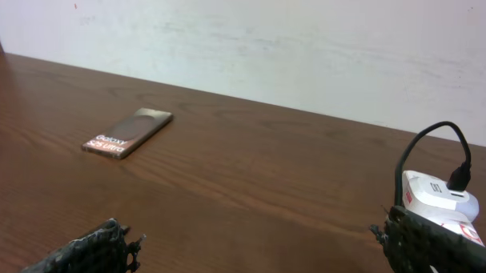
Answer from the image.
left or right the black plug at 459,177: Right
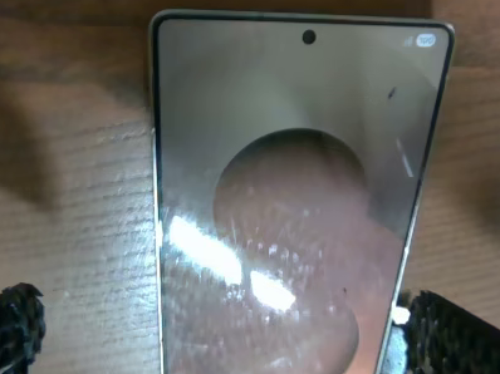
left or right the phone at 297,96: Right
